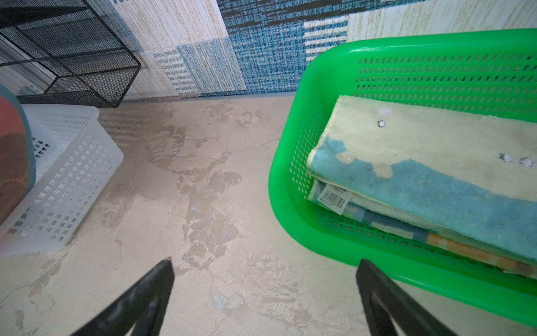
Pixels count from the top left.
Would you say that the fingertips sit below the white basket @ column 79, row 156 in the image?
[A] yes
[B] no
A
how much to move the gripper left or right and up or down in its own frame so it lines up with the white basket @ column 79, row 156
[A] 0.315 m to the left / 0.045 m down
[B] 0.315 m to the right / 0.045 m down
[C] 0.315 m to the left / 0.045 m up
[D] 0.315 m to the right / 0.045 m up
A
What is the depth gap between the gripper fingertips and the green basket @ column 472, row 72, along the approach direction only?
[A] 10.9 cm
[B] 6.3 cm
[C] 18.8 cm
C
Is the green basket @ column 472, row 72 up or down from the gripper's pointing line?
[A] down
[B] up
B
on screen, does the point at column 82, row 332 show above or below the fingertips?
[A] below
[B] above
A
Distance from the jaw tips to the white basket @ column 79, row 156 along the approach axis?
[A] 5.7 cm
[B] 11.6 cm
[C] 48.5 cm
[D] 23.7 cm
D
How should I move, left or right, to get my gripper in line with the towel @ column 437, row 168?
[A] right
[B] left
A
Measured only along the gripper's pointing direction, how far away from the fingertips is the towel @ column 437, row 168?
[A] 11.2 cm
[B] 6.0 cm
A
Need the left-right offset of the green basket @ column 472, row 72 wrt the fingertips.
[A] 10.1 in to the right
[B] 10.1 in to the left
A
